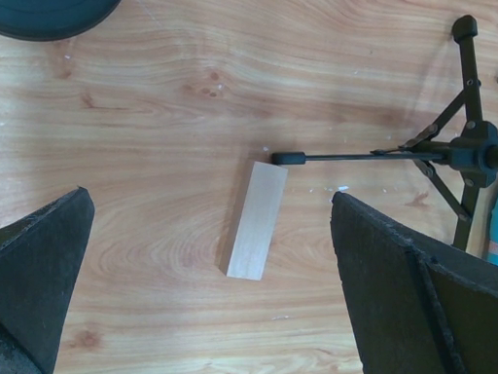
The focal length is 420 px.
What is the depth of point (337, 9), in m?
0.292
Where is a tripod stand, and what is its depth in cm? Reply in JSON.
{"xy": [479, 153], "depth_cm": 25.2}
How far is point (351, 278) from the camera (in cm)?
12.6
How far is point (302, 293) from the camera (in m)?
0.300
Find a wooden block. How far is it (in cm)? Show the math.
Pixel: (243, 252)
Edges: (238, 278), (268, 164)
Span in pixels = √((268 - 238)² + (278 - 164)²) = 118 px
True span ≈ 7.5 cm
Depth = focal length × true span / span in pixels = 420 × 7.5 / 118 = 26.7 cm
